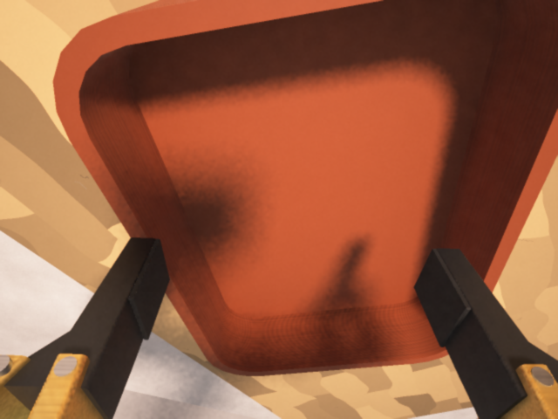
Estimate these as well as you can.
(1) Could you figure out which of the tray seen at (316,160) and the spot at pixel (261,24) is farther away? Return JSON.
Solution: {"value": "tray seen at (316,160)"}
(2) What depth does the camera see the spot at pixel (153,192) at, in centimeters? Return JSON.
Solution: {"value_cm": 13.7}
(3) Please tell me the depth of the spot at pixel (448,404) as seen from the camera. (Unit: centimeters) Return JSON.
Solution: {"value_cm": 36.3}
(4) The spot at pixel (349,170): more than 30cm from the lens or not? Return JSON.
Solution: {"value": false}
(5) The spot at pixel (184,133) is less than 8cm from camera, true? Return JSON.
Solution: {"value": false}
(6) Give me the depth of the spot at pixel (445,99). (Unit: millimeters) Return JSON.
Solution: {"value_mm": 133}
